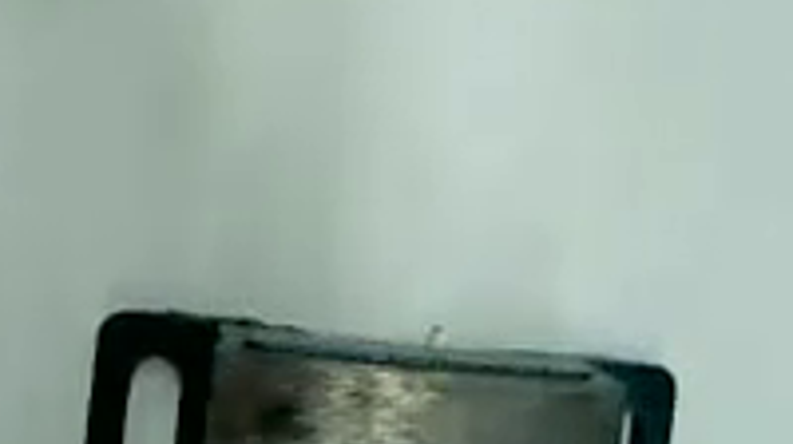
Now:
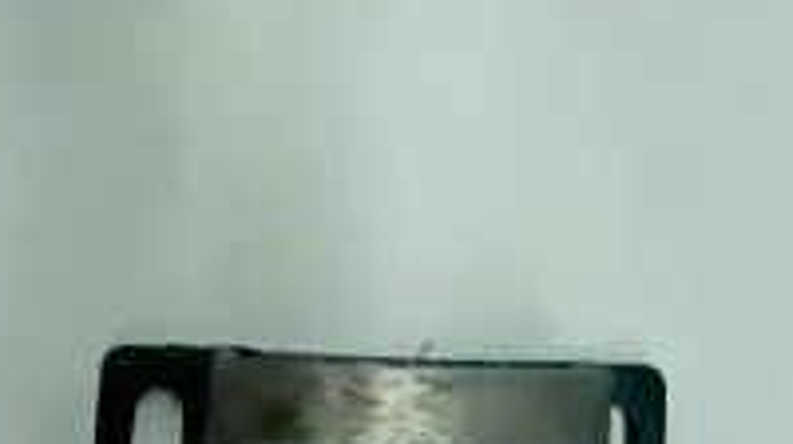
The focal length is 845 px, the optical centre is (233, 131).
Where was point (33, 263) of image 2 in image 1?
[31, 216]
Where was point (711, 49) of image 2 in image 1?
[756, 35]
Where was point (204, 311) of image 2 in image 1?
[209, 279]
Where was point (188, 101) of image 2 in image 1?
[202, 50]
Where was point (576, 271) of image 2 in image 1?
[598, 260]
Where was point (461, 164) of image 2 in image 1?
[488, 138]
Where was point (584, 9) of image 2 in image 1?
out of view
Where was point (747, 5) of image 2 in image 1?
out of view
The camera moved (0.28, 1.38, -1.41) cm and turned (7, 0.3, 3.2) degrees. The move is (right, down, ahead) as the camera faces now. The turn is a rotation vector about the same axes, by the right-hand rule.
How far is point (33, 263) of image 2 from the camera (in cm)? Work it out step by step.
In image 1: (31, 216)
Lens distortion: small
With the camera's turn undone = (31, 216) rotated by (-7, -0.3, -3.2) degrees = (30, 334)
Disparity in y = 334 − 263 = 71 px
Pixels from centre = 334 − 131 = 203 px
Depth = (focal length × move down − pixels from centre × move ahead) / disparity = (845 × 1.38 − 203 × (-1.41)) / 71 = (1166.1 − (-286.23)) / 71 = 1452.33 / 71 = 20.5 cm
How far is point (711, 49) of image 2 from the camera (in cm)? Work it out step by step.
In image 1: (756, 35)
Lens distortion: too large to triangulate
Estimated depth ≈ 21.8 cm
